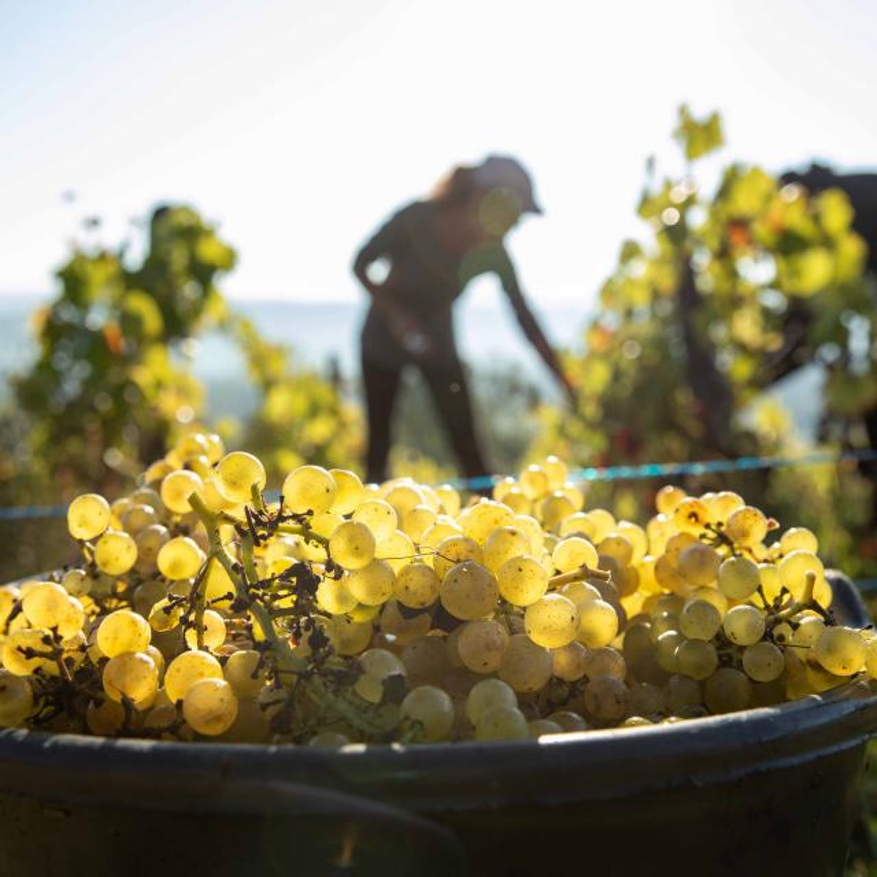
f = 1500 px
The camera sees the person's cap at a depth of 4.96m.
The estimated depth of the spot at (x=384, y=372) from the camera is 5.42m.
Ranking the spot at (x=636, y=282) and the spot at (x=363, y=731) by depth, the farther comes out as the spot at (x=636, y=282).
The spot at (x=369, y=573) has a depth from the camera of 2.52m.
